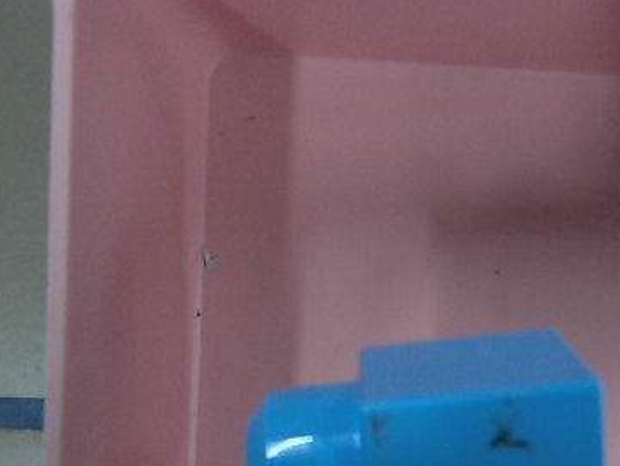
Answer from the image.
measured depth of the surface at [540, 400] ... 12.8 centimeters
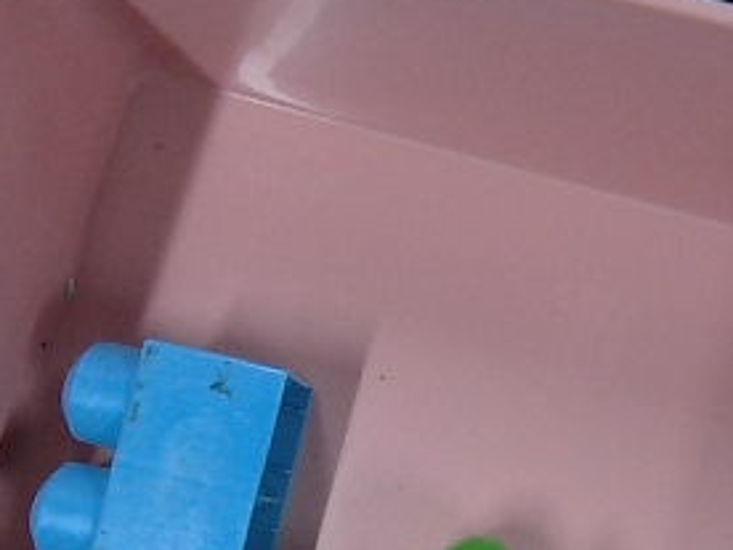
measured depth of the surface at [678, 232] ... 32.6 centimeters
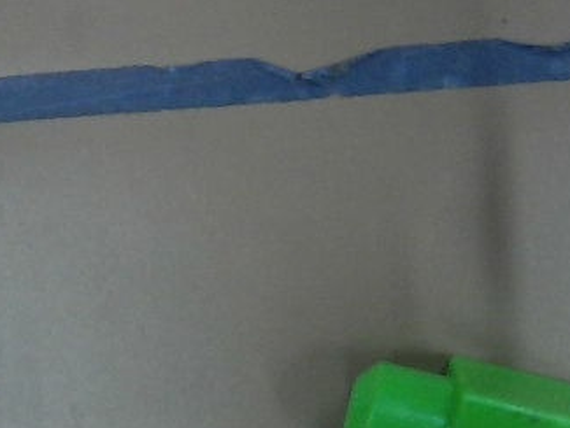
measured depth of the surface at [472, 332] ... 18.4 centimeters
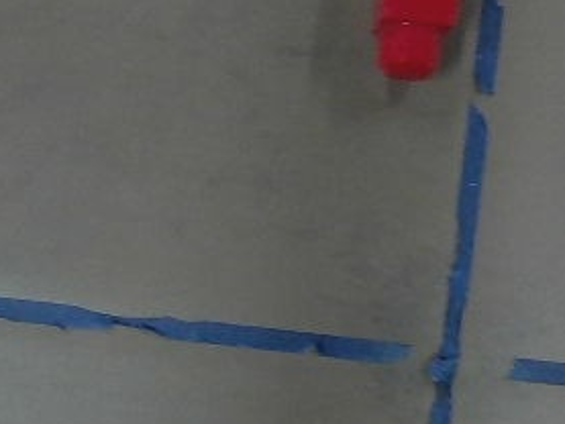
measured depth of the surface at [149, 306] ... 41.9 centimeters
